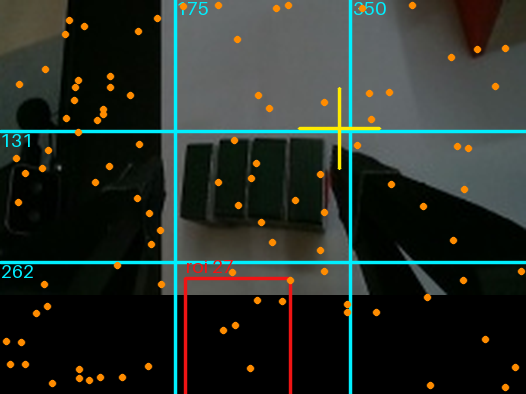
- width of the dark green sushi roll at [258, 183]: 0.02 meters.
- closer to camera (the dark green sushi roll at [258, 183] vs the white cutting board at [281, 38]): The dark green sushi roll.
